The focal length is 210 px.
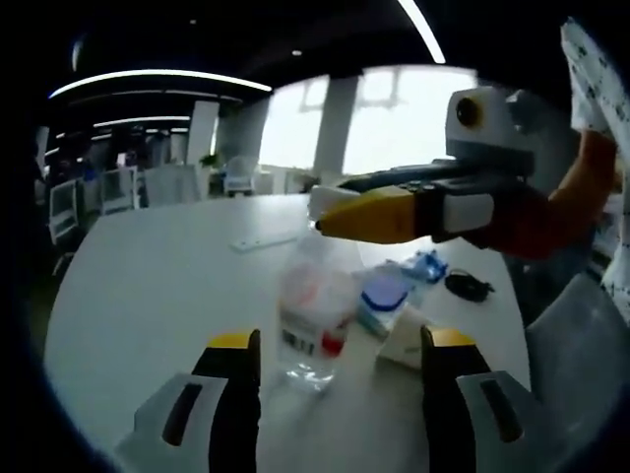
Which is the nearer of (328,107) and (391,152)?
(391,152)

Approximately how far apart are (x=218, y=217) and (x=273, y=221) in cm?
19.1

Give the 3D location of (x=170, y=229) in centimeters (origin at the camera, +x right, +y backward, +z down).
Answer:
(-46.1, -45.4, -3.9)

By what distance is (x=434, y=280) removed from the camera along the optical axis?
0.416 metres

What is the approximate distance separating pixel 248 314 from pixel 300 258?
17.8 cm

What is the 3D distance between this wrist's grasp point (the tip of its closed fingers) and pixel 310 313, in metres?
0.014

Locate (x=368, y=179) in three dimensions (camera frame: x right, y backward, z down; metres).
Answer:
(0.025, -0.148, -0.046)

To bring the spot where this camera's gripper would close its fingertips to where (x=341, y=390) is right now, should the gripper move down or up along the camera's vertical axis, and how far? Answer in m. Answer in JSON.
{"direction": "down", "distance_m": 0.094}

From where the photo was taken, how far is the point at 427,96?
1989 millimetres

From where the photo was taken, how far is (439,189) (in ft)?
0.323

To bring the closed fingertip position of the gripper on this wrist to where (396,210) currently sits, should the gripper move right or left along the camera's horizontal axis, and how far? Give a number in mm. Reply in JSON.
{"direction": "right", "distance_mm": 33}

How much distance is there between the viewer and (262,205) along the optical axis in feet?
2.790

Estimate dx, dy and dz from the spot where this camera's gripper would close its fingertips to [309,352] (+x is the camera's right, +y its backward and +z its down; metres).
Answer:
(-0.015, -0.009, 0.027)

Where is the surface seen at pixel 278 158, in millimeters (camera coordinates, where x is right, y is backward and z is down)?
(-1115, -3764, -1666)

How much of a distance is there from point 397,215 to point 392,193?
1.1 centimetres

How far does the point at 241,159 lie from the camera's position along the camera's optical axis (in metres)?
2.664

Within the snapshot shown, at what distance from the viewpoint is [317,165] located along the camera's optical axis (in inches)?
126.55

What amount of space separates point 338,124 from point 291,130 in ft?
3.519

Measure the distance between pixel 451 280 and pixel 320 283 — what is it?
408 millimetres

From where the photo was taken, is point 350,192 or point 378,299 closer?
point 350,192

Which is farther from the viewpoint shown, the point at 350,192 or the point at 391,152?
the point at 391,152

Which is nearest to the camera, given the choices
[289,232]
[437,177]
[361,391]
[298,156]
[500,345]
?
[437,177]

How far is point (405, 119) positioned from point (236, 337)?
9.458ft

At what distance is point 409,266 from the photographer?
1.436 feet

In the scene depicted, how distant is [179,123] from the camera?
368.4cm

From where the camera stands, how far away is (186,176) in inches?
42.96

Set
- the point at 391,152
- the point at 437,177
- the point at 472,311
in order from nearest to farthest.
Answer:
1. the point at 437,177
2. the point at 472,311
3. the point at 391,152
